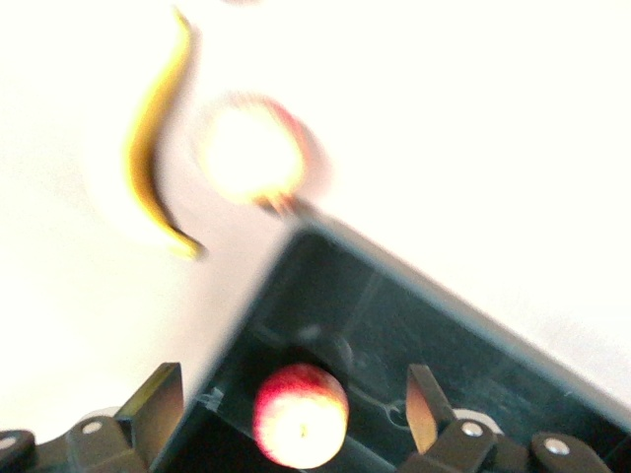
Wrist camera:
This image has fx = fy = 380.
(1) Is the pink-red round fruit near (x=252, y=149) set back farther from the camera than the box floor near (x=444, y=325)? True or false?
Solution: False.
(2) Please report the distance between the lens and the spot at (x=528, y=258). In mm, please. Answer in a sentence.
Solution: Along the camera's viewing axis, the spot at (x=528, y=258) is 289 mm out.
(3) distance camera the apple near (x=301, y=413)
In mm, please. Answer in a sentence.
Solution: Looking through the camera, the apple near (x=301, y=413) is about 287 mm away.
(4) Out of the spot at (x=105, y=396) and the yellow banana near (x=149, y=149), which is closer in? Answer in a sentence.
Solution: Checking the spot at (x=105, y=396) against the yellow banana near (x=149, y=149), the one with less depth is the yellow banana near (x=149, y=149).
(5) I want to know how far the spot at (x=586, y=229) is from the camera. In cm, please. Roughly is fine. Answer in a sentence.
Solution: The camera is separated from the spot at (x=586, y=229) by 28 cm.
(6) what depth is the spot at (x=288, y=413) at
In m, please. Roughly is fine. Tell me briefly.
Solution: The spot at (x=288, y=413) sits 0.29 m from the camera.
